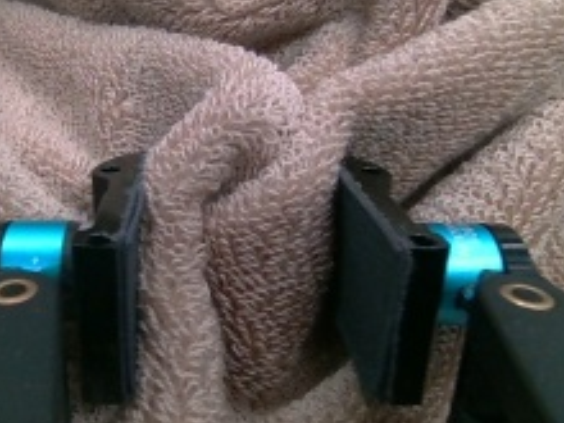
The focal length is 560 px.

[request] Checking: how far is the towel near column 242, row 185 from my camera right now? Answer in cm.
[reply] about 9.6 centimetres
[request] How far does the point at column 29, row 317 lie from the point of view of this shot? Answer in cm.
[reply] about 6.0 centimetres
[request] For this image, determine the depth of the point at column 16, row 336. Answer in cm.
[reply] about 5.7 centimetres
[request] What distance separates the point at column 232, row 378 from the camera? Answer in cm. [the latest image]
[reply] about 9.6 centimetres
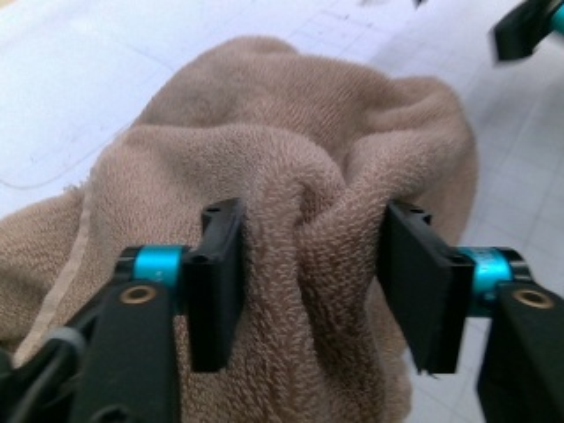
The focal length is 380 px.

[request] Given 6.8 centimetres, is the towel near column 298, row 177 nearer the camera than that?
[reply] no
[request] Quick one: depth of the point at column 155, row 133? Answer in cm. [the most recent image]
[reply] about 15.3 centimetres
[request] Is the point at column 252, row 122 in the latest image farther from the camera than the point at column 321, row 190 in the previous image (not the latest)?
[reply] yes
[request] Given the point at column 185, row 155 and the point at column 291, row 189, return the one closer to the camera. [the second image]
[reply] the point at column 291, row 189
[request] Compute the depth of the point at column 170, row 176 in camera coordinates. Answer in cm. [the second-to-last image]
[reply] about 9.3 centimetres
